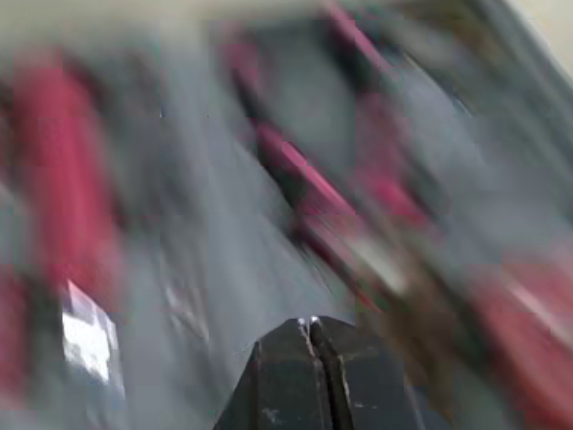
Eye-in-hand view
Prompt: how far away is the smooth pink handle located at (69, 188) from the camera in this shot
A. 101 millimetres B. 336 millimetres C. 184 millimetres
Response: C

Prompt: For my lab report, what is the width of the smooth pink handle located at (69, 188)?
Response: 25 millimetres

